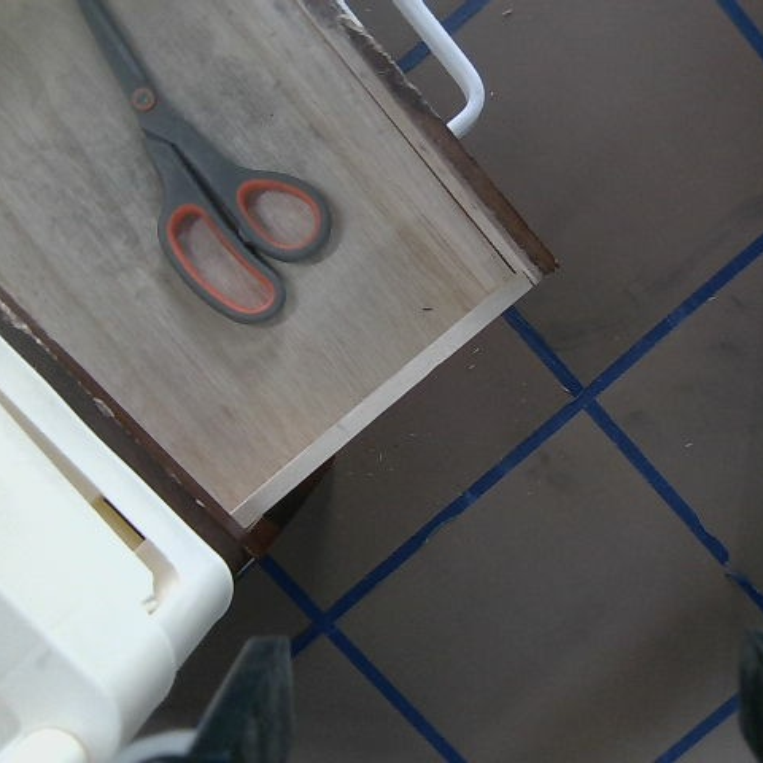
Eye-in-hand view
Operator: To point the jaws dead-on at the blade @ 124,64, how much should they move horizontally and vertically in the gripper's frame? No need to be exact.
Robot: Left: 18 cm / up: 19 cm
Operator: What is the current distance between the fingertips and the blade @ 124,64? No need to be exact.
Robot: Approximately 34 cm
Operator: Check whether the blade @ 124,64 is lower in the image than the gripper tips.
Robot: No
